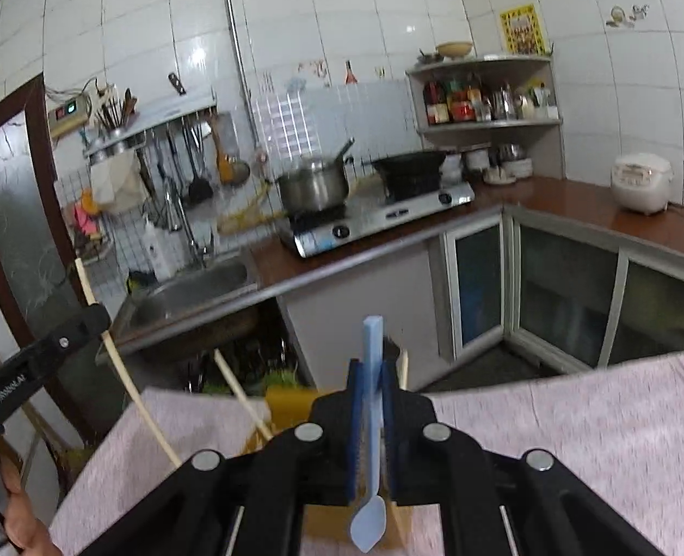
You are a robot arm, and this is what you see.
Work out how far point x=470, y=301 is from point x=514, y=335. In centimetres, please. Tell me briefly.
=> Going straight from point x=470, y=301 to point x=514, y=335 covers 32 centimetres.
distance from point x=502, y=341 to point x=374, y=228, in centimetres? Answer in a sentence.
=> The vector from point x=502, y=341 to point x=374, y=228 has a length of 91 centimetres.
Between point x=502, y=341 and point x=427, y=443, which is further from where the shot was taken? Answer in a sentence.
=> Comparing point x=502, y=341 and point x=427, y=443, the more distant object is point x=502, y=341.
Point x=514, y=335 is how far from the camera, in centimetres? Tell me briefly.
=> The range from the camera to point x=514, y=335 is 137 centimetres.
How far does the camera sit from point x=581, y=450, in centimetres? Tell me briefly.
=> The z-distance from the camera to point x=581, y=450 is 29 centimetres.
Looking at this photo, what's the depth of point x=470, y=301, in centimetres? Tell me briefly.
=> The image puts point x=470, y=301 at a depth of 130 centimetres.
